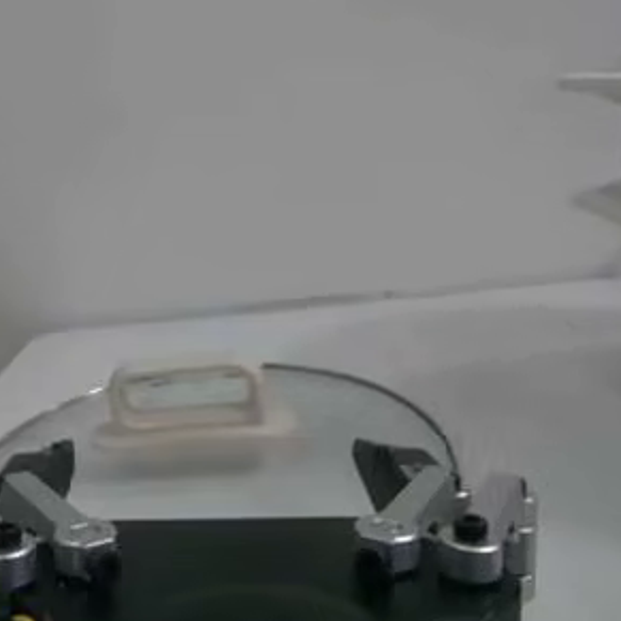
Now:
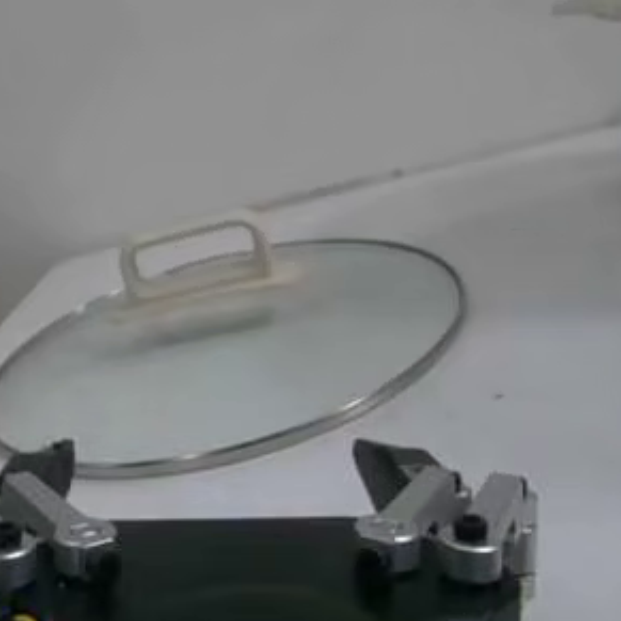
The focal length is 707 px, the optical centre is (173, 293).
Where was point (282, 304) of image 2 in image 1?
[269, 447]
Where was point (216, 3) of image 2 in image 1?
[229, 107]
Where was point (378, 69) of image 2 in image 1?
[381, 192]
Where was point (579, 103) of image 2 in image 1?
[572, 251]
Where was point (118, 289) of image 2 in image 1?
[97, 389]
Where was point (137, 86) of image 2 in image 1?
[139, 176]
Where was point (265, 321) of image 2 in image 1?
[251, 467]
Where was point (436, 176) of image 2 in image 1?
[427, 306]
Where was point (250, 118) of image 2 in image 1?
[249, 222]
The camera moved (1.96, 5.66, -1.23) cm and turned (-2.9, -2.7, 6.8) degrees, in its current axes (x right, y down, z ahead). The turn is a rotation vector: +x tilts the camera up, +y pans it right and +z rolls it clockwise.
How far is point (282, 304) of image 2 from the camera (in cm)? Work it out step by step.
Match in image 1: (269, 447)
Lens distortion: small
With the camera's turn undone = (269, 447) rotated by (2.9, 2.7, -6.8) degrees = (318, 397)
Shift in y = 397 − 304 = 93 px
Pixels from centre = 397 − 293 = 104 px
Depth = (focal length × move down − pixels from centre × move ahead) ÷ shift = (707 × 5.66 − 104 × (-1.23)) ÷ 93 = (4001.62 − (-127.92)) ÷ 93 = 4129.54 ÷ 93 = 44.4 cm
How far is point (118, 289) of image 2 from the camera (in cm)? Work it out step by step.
Match in image 1: (97, 389)
Lens distortion: small
With the camera's turn undone = (97, 389) rotated by (2.9, 2.7, -6.8) degrees = (140, 359)
Shift in y = 359 − 289 = 70 px
Pixels from centre = 359 − 293 = 66 px
Depth = (focal length × move down − pixels from centre × move ahead) ÷ shift = (707 × 5.66 − 66 × (-1.23)) ÷ 70 = (4001.62 − (-81.18)) ÷ 70 = 4082.8 ÷ 70 = 58.3 cm
